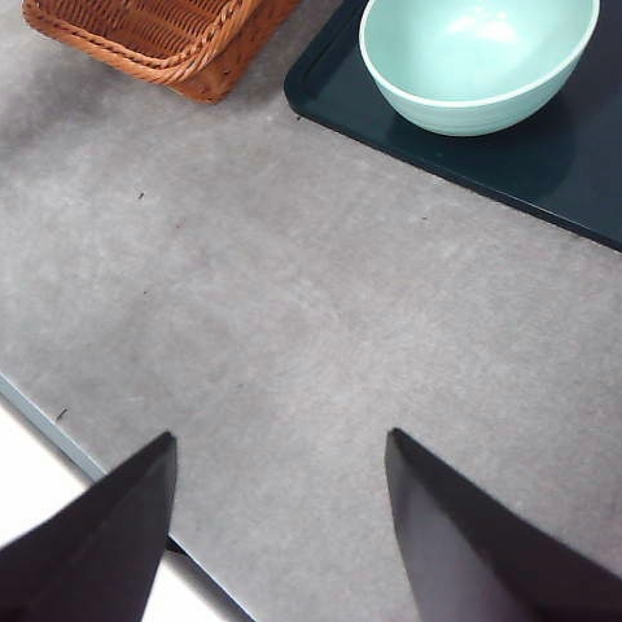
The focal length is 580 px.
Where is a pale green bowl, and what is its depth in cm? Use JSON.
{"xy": [476, 58], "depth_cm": 36.3}
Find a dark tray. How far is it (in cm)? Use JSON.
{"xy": [605, 170], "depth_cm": 31.3}
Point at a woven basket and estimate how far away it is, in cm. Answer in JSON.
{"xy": [166, 36], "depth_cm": 45.7}
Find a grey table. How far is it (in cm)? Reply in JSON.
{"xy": [281, 325], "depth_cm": 33.9}
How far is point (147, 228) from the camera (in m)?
0.40
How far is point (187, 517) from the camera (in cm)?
31.4
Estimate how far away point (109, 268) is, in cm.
39.6
